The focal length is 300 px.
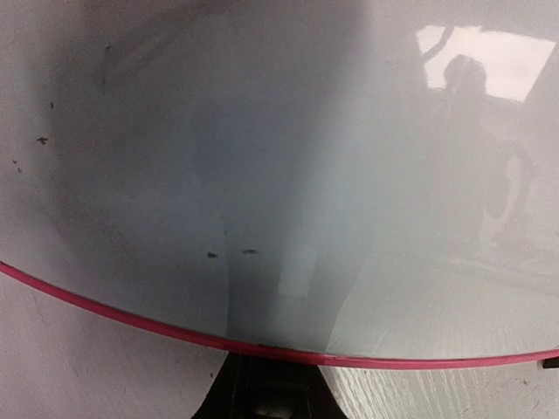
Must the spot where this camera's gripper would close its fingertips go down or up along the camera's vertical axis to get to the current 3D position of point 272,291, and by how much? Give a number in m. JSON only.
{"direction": "up", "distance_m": 0.023}

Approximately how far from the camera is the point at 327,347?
0.310 feet

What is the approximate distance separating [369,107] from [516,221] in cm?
8.0

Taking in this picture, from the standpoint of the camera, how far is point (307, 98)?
3.67 inches

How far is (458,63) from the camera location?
9.3 cm

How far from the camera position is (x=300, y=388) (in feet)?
0.22

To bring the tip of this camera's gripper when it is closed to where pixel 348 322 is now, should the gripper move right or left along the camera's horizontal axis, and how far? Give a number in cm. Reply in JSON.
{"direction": "right", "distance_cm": 2.6}

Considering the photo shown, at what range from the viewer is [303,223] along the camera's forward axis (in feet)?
0.31

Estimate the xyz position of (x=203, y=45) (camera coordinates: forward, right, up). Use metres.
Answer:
(0.092, -0.024, 0.055)

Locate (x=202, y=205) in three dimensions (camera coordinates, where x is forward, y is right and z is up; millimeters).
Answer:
(94, -22, 0)

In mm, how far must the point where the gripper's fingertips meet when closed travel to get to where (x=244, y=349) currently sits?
10

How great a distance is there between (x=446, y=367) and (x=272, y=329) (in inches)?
2.92

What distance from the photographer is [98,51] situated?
9.1cm

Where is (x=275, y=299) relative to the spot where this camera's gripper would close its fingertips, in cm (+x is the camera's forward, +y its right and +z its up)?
(0.1, 0.1, 2.0)

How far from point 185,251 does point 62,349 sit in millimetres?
73

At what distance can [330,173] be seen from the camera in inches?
3.71

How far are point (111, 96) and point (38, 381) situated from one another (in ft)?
0.42

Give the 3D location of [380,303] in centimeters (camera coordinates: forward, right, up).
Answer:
(9.5, 3.8, -3.4)

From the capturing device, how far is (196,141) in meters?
0.09

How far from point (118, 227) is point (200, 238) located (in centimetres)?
3.1

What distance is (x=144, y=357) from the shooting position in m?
0.09

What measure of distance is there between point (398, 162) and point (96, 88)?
112 millimetres
